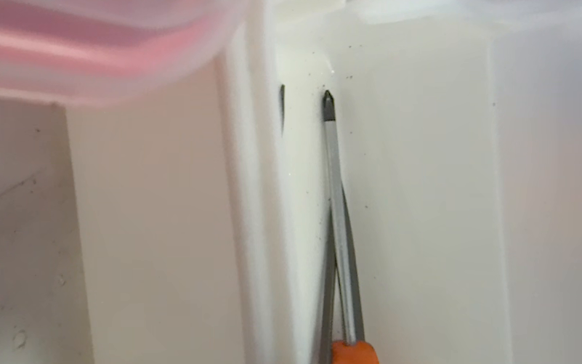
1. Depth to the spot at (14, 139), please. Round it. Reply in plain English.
From where the picture was taken, the spot at (14, 139) is about 11 centimeters away.
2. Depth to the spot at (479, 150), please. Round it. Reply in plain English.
From where the picture was taken, the spot at (479, 150) is about 22 centimeters away.
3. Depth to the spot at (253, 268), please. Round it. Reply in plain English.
From where the picture was taken, the spot at (253, 268) is about 9 centimeters away.
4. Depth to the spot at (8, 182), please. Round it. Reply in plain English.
From where the picture was taken, the spot at (8, 182) is about 11 centimeters away.
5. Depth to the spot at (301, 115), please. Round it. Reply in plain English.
From where the picture was taken, the spot at (301, 115) is about 21 centimeters away.
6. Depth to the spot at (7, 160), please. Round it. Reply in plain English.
From where the picture was taken, the spot at (7, 160) is about 11 centimeters away.
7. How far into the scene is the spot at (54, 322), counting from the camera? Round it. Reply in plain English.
Seen from the camera, the spot at (54, 322) lies at a depth of 12 centimeters.
